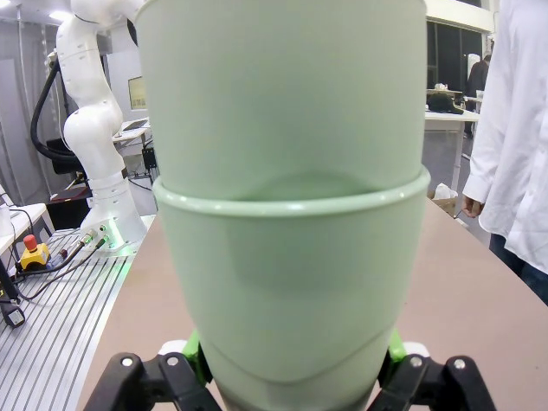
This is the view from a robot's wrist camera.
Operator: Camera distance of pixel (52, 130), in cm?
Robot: I'd say 365.4 centimetres.
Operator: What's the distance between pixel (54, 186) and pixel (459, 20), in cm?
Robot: approx 795.0 centimetres
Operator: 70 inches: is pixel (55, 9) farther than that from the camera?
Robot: Yes.
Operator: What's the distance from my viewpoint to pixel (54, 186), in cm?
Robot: The depth is 373.7 centimetres.
